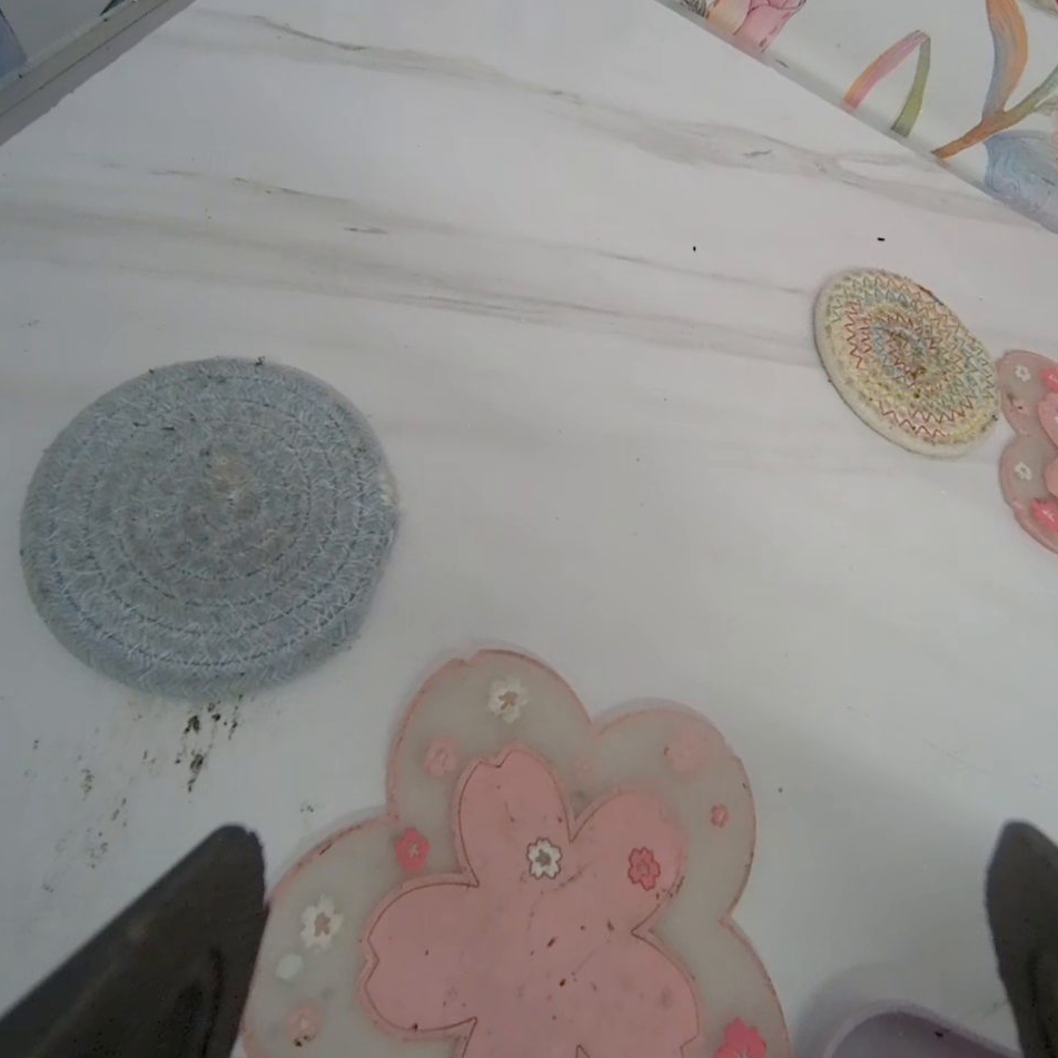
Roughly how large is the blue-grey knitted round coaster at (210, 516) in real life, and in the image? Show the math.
True size ≈ 10.8 cm
Edge pixels: (170, 366), (245, 687)
Size in the image = √((245 − 170)² + (687 − 366)²) = 330 px
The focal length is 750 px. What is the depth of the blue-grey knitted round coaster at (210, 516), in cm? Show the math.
Depth = focal length × true size ÷ size in the image = 750 × 10.8 ÷ 330 = 24.5 cm
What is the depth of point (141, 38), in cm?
32.4
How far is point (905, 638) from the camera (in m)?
0.308
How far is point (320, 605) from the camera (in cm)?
24.0
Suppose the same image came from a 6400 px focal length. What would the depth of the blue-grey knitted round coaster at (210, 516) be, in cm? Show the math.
Depth = focal length × true size ÷ size in the image = 6400 × 10.8 ÷ 330 = 209.5 cm
